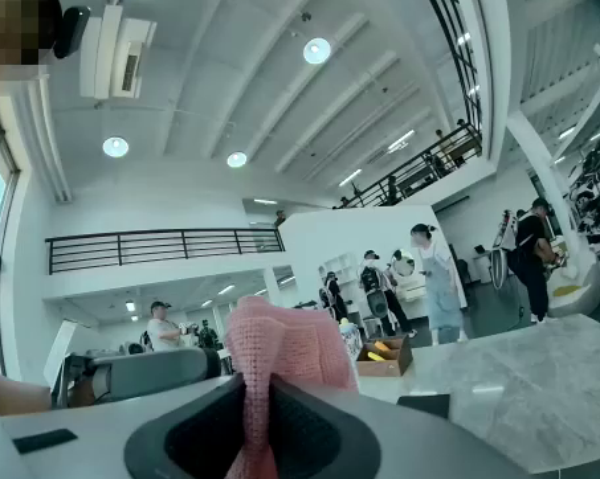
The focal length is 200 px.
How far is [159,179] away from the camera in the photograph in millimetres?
4427

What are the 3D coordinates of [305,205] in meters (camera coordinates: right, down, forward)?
(0.197, -1.182, 7.137)

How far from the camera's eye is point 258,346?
0.302 ft

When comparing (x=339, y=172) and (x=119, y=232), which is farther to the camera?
(x=339, y=172)

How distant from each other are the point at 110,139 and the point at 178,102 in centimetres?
165.8

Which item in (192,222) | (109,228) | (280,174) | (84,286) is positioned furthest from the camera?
(280,174)

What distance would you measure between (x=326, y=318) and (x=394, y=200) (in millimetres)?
5913

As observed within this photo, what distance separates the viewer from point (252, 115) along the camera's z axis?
15.747ft

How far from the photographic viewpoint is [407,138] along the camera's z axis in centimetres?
625.6

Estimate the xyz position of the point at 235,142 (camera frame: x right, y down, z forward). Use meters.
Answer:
(-1.738, -2.852, 5.384)

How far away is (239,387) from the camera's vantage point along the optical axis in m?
0.078

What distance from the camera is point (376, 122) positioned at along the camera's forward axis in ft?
19.616

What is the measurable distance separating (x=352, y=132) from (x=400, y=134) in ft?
5.366

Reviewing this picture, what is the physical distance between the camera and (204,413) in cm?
5.1

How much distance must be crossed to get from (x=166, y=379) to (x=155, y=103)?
5210mm

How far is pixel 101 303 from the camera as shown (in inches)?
114.90

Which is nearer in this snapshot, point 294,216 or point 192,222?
point 192,222

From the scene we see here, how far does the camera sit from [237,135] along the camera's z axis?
17.080ft

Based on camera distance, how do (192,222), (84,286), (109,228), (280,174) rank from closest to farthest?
(84,286), (109,228), (192,222), (280,174)

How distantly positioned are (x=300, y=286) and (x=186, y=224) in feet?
11.244

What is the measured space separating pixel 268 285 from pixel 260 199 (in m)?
2.696

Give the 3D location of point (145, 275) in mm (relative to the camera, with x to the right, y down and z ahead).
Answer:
(-3208, 667, 3319)

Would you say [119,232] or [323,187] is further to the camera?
[323,187]
